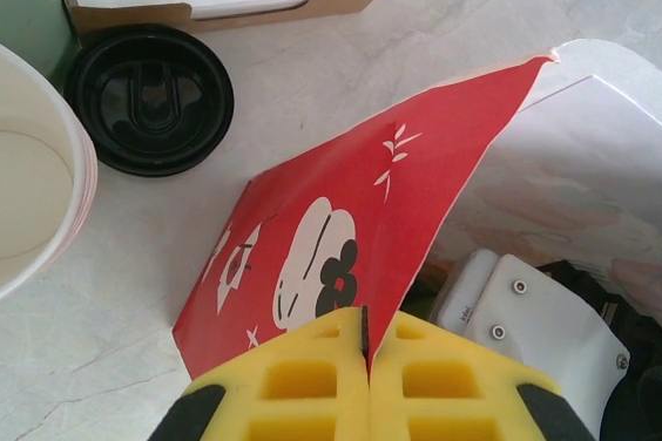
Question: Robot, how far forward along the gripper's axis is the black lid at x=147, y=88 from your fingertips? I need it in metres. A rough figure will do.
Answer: 0.20

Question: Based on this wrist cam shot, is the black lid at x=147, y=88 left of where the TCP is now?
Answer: Yes.

